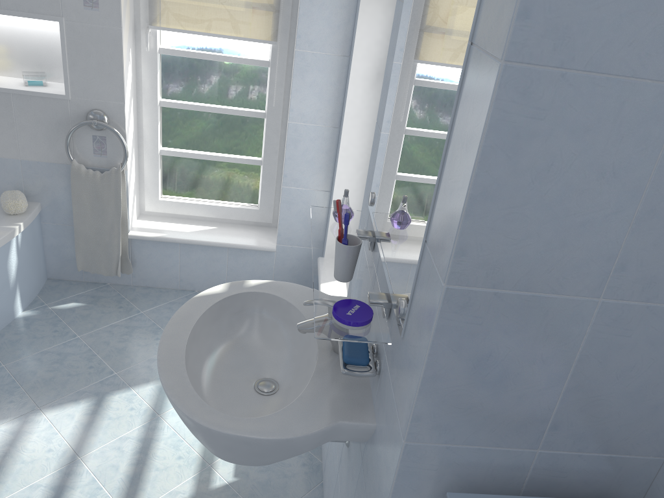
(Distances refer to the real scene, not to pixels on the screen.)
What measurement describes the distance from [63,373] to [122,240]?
2.50ft

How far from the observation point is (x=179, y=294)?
312cm

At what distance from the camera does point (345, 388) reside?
137 cm

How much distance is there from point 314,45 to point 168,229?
1.22m

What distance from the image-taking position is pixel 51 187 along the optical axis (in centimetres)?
285

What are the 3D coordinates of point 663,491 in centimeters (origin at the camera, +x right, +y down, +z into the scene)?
(62, 46, 108)

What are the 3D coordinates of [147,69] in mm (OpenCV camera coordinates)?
(-894, -869, 2787)

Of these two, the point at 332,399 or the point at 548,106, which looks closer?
the point at 548,106

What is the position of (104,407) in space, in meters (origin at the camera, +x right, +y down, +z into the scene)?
(-0.93, 0.65, 2.34)

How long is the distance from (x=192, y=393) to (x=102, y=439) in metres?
1.13

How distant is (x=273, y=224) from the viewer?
3230 millimetres

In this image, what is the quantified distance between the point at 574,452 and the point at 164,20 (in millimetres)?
2480

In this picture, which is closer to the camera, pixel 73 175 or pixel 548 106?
pixel 548 106

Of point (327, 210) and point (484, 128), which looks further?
point (327, 210)

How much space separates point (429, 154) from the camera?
1.02 metres

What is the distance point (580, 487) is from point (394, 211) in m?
0.66

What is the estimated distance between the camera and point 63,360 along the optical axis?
8.36 ft

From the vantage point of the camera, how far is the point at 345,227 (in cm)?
121

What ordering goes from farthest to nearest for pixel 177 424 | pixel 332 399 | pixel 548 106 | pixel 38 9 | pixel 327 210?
1. pixel 38 9
2. pixel 177 424
3. pixel 327 210
4. pixel 332 399
5. pixel 548 106

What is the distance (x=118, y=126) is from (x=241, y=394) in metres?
1.74

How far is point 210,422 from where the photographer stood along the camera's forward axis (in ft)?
4.01

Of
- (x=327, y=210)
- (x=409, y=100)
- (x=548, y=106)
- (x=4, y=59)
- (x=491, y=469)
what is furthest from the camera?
(x=4, y=59)

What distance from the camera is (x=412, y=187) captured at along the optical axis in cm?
112
